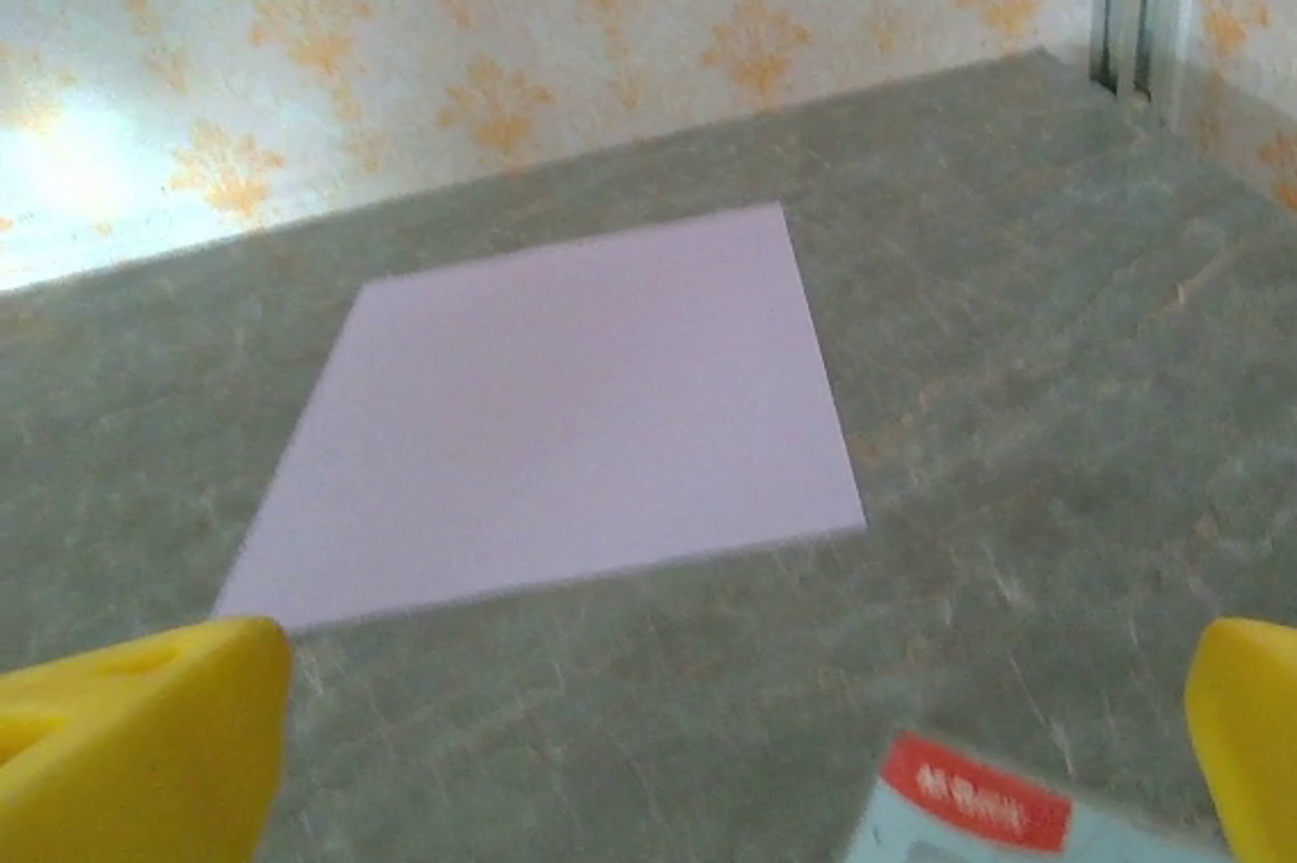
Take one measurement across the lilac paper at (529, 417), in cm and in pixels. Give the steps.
Physical span: about 19.8 cm
Endpoints: (281, 462), (820, 365)
Span in the image = sqrt((820 - 281)^2 + (462 - 365)^2) = 548 px
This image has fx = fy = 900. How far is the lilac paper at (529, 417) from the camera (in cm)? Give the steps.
Depth = focal length * physical span / span in the image = 900 * 19.8 / 548 = 32.5 cm
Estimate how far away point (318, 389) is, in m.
0.35
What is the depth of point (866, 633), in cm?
22.8
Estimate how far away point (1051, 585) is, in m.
0.23
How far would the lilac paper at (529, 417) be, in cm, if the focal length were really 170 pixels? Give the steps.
Depth = focal length * physical span / span in the image = 170 * 19.8 / 548 = 6.1 cm
